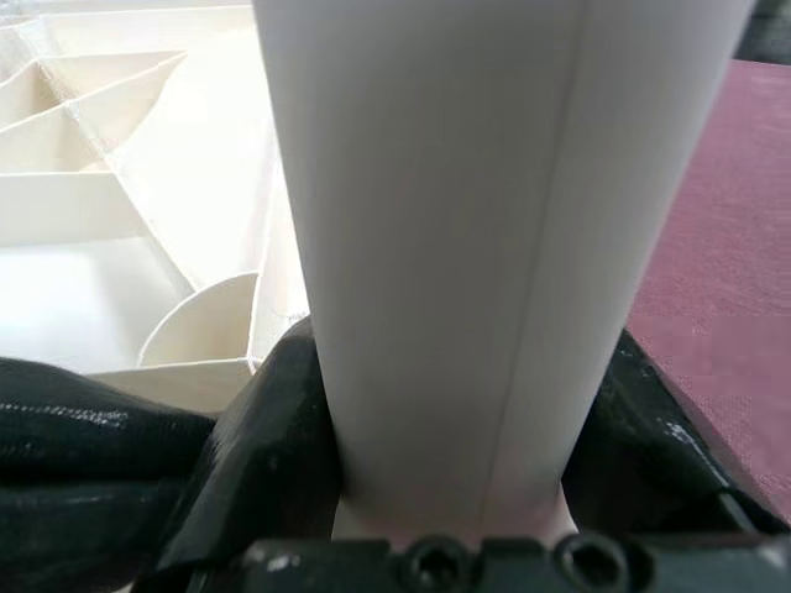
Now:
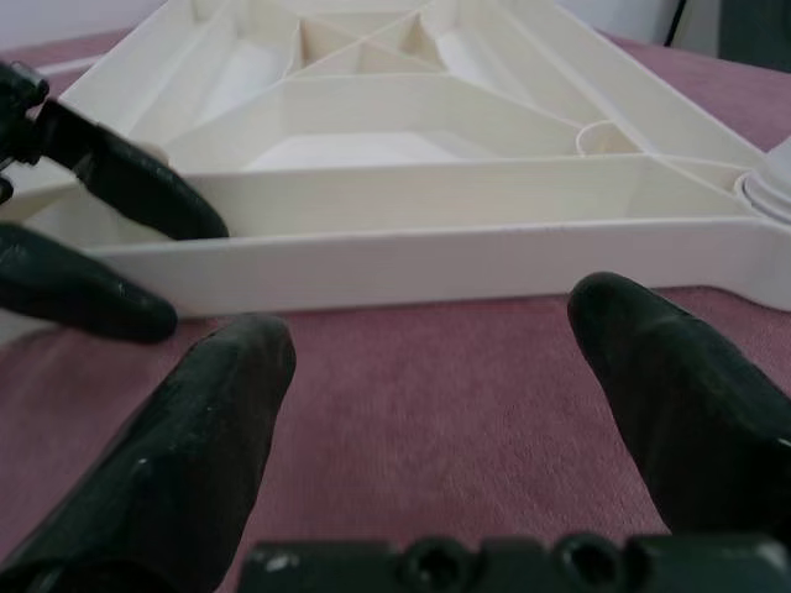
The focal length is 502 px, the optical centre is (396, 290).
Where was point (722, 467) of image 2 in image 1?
on the gripper
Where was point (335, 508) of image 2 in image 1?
out of view
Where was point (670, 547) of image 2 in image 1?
on the gripper
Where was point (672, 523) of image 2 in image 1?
on the gripper
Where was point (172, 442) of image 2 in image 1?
on the gripper
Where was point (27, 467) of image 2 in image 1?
out of view
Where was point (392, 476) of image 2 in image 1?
out of view
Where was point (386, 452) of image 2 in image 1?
out of view
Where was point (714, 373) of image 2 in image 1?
on the gripper
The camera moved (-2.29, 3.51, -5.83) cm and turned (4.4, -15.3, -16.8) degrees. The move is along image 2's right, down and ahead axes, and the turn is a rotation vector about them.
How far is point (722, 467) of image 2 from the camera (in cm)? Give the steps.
In image 1: it moves with the camera, so can't triangulate
Depth by eye ≈ 6.1 cm
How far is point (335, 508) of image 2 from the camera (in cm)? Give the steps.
In image 1: out of view, so can't triangulate
Depth by eye ≈ 12.0 cm
